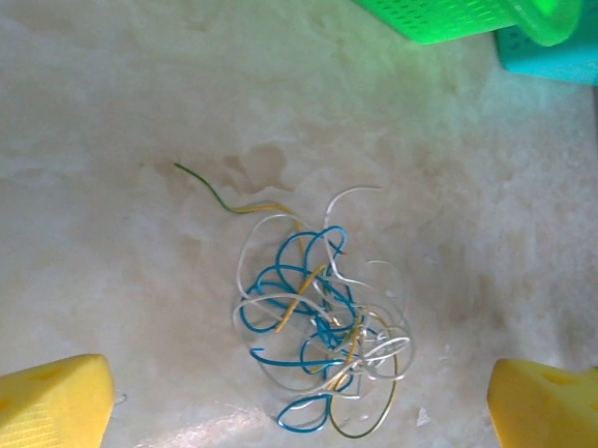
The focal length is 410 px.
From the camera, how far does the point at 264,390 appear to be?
212 millimetres

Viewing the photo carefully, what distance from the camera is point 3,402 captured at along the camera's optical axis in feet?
0.23

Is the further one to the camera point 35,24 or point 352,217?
point 352,217

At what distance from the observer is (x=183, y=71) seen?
7.78 inches

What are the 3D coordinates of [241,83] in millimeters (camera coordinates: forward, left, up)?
(218, 31, 75)

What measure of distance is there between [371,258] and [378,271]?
11 millimetres

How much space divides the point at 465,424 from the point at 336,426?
0.15 m

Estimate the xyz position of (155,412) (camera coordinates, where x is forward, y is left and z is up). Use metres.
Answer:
(0.177, 0.063, -0.083)

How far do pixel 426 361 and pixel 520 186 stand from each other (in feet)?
0.75

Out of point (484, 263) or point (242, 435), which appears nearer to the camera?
point (242, 435)

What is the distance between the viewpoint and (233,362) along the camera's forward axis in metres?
0.20

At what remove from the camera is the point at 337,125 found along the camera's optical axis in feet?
0.85

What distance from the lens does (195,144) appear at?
19.9cm

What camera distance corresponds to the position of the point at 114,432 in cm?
16.6

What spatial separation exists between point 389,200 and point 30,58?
21.7 cm

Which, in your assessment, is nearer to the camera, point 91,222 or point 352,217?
point 91,222

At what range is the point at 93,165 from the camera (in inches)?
6.66

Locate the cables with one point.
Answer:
[320,339]
